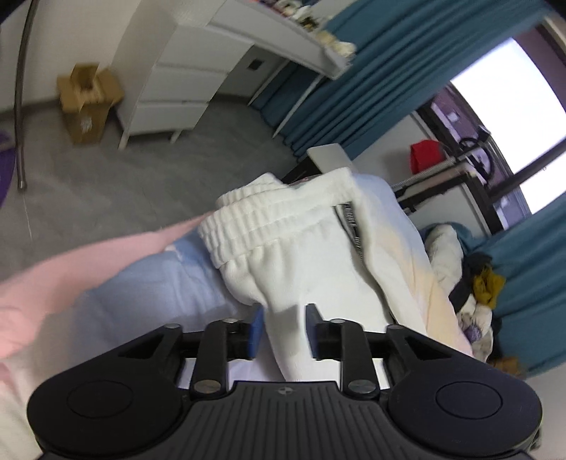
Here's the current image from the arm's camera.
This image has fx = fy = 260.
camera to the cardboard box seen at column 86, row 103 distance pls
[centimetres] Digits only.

69.5

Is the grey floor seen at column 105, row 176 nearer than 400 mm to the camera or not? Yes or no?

No.

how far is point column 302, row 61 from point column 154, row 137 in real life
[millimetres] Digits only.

865

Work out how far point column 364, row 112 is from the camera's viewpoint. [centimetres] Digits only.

156.2

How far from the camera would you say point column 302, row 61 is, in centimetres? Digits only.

112.9

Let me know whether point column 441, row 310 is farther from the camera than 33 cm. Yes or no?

Yes.

